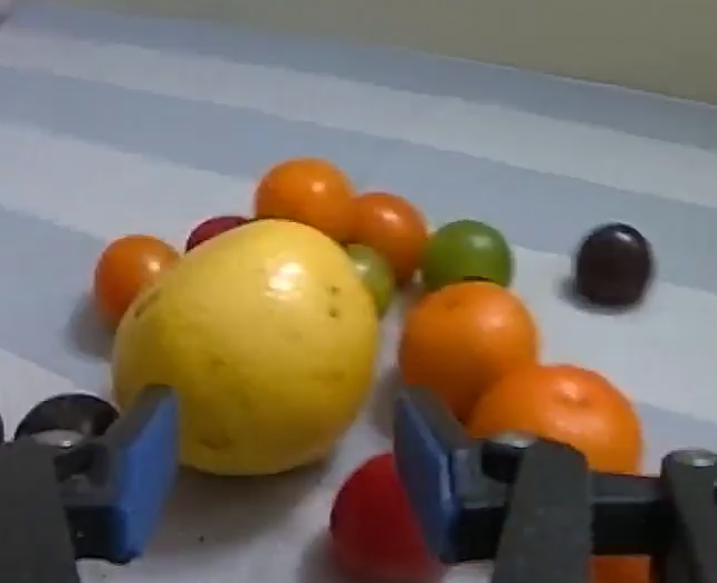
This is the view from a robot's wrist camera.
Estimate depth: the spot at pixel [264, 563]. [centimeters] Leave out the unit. 19.5
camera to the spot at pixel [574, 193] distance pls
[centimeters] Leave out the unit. 33.1
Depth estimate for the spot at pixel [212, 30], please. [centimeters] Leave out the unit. 49.7
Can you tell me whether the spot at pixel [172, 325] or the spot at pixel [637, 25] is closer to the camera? spot at pixel [172, 325]
